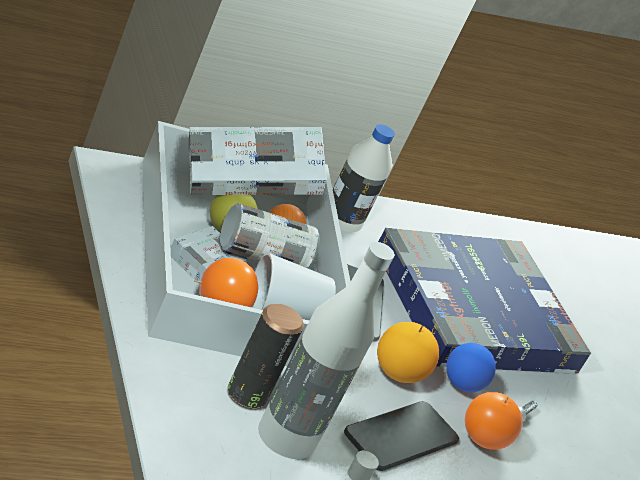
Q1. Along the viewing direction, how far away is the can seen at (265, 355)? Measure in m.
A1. 1.88 m

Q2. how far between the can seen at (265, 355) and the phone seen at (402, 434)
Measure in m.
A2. 0.23 m

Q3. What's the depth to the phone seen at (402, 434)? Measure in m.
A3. 1.99 m

